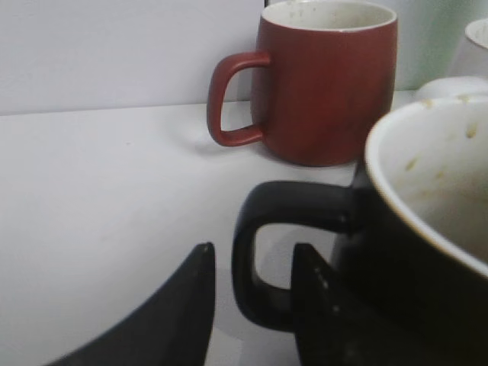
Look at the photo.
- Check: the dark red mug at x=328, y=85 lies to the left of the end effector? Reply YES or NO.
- NO.
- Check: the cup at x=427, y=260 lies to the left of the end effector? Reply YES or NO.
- NO.
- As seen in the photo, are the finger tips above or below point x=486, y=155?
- Below.
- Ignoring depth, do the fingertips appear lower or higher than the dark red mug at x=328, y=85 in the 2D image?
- Lower.
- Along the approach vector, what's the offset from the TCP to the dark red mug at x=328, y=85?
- Approx. 105 mm.
